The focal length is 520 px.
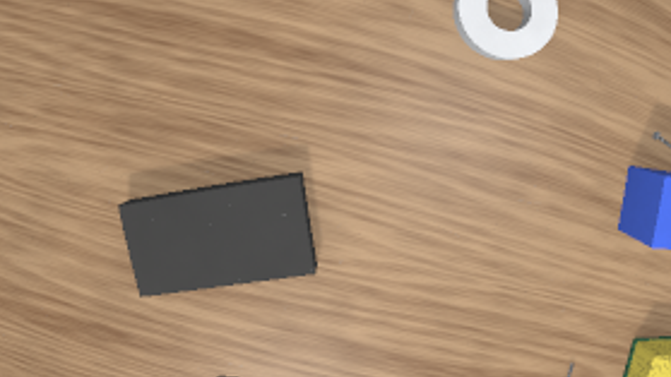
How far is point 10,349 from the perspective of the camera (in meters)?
0.397

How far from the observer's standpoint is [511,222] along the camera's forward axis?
367 millimetres

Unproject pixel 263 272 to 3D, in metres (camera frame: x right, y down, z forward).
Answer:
(-0.051, 0.057, 0.356)

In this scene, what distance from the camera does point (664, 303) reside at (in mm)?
375

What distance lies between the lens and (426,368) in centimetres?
38.9

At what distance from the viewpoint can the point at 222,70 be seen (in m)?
0.354

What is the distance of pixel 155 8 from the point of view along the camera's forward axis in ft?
1.139

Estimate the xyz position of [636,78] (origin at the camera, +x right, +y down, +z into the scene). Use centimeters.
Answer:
(22.4, -9.1, 34.4)

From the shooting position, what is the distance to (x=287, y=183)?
0.345m

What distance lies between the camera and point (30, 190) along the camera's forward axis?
1.220ft

